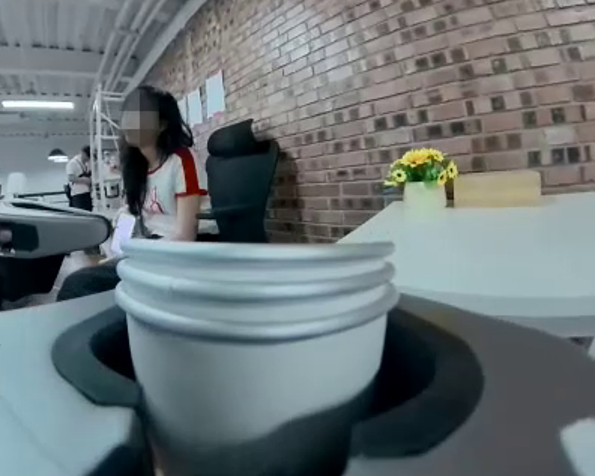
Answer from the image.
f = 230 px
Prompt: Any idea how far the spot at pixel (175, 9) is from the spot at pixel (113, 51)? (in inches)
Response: About 40.8 in.

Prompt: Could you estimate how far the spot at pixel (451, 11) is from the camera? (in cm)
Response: About 39.8 cm.

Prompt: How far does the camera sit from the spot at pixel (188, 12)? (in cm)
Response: About 103.7 cm.

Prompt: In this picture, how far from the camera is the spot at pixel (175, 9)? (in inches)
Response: About 43.4 in.

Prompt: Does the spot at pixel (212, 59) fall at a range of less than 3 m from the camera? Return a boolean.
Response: True

